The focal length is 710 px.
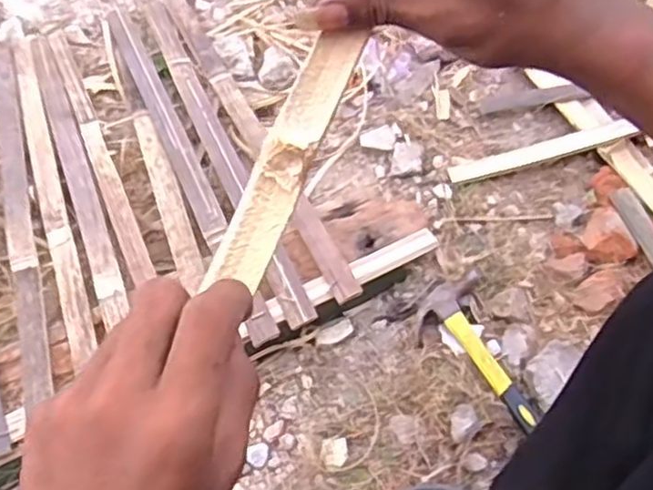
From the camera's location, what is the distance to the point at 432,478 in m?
0.710

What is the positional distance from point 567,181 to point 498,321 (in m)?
0.212

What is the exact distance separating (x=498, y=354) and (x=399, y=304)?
12.0cm

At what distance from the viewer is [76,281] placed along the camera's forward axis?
2.452 ft

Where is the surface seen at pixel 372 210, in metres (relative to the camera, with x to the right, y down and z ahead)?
(0.053, -0.039, 0.809)

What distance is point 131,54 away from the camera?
3.032 ft

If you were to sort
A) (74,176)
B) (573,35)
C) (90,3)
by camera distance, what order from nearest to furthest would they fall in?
(573,35) < (74,176) < (90,3)

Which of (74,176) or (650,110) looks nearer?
(650,110)

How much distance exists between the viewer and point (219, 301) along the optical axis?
0.255 m

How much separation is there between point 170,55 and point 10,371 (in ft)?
1.447

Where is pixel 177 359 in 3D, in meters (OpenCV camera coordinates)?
(-0.051, 0.039, 0.246)

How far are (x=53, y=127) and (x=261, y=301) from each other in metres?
0.349

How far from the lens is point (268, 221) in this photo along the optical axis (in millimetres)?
309

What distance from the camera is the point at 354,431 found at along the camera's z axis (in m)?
0.718

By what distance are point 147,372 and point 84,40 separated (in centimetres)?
83.2

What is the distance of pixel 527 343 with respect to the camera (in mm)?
761

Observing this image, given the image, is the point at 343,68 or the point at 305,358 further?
the point at 305,358

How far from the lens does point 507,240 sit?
82.6 cm

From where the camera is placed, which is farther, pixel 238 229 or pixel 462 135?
pixel 462 135

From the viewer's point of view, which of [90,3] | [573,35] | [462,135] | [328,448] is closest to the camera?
[573,35]

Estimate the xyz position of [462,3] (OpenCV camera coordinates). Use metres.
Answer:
(0.057, -0.102, 0.295)

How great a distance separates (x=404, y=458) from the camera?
28.16 inches

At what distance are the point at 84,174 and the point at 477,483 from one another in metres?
0.543
